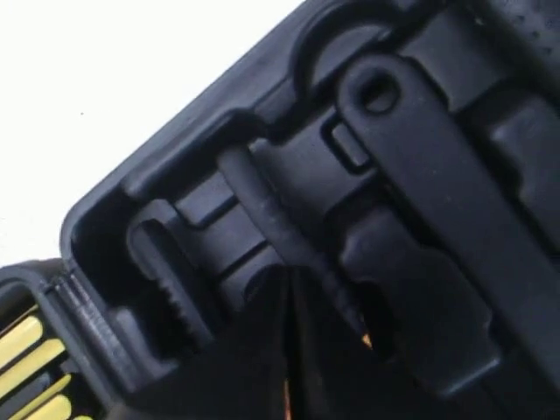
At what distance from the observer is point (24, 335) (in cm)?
14.4

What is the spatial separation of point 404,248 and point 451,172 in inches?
0.92

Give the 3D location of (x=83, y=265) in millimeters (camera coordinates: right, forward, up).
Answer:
(-61, 135, -23)

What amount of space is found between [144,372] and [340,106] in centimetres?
9.8

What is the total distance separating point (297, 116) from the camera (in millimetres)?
131

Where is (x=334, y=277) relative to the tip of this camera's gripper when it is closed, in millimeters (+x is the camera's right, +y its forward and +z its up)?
(14, 1, 10)

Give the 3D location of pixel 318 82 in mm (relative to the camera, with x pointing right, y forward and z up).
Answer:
(12, 127, 32)

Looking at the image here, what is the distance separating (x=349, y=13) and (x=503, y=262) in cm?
7.8

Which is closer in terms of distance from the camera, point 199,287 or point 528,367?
point 528,367

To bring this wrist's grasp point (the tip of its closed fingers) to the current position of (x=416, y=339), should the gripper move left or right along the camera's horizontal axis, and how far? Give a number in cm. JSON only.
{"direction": "right", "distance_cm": 3.5}

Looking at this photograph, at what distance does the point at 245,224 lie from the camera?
0.14 m

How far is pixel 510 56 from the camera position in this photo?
121mm

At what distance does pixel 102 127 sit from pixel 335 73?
8.9 cm

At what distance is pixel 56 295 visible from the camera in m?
0.14

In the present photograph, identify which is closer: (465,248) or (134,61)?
(465,248)

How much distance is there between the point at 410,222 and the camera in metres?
0.12

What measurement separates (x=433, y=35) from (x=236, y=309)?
4.16 inches

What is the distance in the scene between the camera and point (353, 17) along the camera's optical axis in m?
0.12

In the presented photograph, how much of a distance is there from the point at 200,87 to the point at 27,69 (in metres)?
0.07

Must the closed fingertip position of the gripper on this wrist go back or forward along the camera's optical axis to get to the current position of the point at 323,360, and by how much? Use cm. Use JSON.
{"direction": "back", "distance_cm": 4.8}

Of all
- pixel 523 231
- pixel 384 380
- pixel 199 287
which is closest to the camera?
pixel 384 380

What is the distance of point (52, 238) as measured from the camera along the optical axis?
0.17 metres

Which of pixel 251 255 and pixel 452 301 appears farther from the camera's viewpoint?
pixel 251 255

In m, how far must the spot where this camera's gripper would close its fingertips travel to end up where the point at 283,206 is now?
0.03

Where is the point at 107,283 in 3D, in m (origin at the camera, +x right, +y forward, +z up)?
(-0.054, 0.137, -0.029)

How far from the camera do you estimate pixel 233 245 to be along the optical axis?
0.476 feet

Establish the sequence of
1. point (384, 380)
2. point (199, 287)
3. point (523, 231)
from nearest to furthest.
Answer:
point (384, 380), point (523, 231), point (199, 287)
